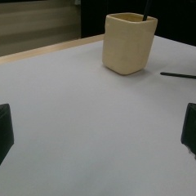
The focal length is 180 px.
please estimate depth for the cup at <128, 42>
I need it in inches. 13.3 in
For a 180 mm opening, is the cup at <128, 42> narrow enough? yes
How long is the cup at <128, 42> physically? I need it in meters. 0.138 m
